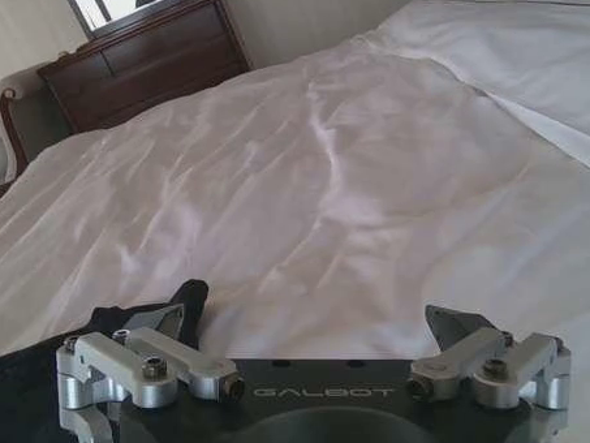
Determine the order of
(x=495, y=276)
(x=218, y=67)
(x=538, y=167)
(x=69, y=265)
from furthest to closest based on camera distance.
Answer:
(x=218, y=67) → (x=69, y=265) → (x=538, y=167) → (x=495, y=276)

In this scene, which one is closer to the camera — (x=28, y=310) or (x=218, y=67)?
(x=28, y=310)

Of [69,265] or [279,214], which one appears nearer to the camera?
[279,214]

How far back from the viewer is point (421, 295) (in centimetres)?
40.4

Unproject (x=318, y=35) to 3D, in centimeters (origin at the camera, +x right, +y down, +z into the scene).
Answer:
(15.8, -125.3, 338.9)

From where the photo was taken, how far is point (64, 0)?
316.4cm

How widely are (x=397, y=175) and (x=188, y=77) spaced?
2633 millimetres

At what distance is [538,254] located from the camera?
15.23 inches

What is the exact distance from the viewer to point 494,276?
1.268ft

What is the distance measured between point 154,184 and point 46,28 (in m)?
2.956

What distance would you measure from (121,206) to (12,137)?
7.843 feet

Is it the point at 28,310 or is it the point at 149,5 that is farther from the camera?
the point at 149,5

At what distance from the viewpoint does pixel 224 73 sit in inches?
117.24

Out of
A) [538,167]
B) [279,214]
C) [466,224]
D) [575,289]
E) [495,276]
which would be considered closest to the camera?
[575,289]

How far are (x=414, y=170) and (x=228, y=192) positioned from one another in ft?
0.878

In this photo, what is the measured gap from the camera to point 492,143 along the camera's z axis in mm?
570

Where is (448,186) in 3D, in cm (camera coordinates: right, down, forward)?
(15.6, -3.5, 52.3)

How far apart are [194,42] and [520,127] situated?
2.624 m

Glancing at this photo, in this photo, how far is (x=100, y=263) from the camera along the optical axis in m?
0.678

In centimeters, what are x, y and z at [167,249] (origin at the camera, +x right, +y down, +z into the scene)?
(-16.1, 3.5, 64.3)

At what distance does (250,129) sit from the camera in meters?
1.004

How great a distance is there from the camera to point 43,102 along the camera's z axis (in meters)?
3.085

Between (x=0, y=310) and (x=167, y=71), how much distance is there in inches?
99.04
